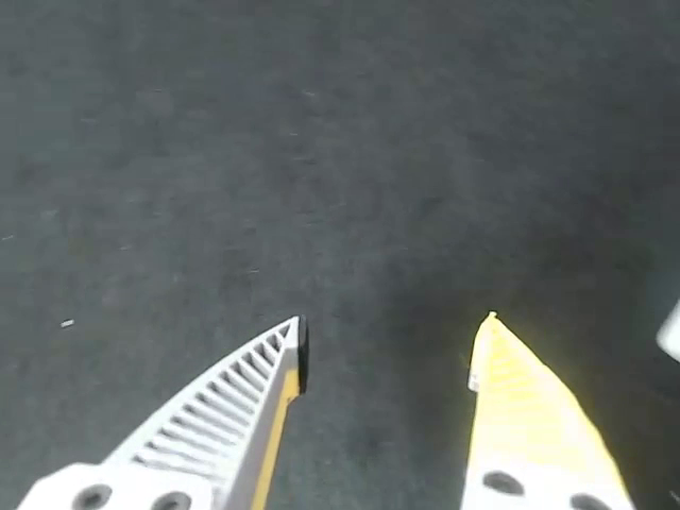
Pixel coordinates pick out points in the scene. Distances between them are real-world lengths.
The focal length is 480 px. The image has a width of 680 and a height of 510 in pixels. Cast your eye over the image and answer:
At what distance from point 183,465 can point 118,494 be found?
0.012 m

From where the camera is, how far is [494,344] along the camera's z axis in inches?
4.49

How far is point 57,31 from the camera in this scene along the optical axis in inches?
10.83

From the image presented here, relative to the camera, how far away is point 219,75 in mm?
235

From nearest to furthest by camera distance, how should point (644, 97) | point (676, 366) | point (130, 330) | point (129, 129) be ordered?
point (676, 366) < point (644, 97) < point (130, 330) < point (129, 129)

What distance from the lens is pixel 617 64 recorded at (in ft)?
0.601

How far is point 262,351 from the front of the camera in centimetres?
11.6

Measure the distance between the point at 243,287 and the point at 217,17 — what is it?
14.4 centimetres

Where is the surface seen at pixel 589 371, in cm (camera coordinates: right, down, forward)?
(8.2, 3.8, 15.7)

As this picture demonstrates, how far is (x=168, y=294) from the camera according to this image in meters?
0.207

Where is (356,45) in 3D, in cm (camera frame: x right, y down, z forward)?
(0.8, -9.5, 21.9)

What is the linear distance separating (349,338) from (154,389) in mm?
83

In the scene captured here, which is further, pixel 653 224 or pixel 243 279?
pixel 243 279

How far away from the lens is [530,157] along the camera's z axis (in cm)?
18.3

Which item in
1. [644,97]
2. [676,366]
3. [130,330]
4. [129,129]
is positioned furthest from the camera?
[129,129]

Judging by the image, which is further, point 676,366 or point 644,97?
point 644,97

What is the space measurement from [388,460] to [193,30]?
0.222 metres

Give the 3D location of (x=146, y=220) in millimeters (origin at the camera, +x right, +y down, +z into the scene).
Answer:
(-89, -15, 222)

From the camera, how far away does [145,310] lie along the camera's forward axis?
20.8cm

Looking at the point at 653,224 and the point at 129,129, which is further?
the point at 129,129

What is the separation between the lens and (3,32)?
11.39 inches

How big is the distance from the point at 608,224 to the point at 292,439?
136 mm

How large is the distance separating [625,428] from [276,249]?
138 mm
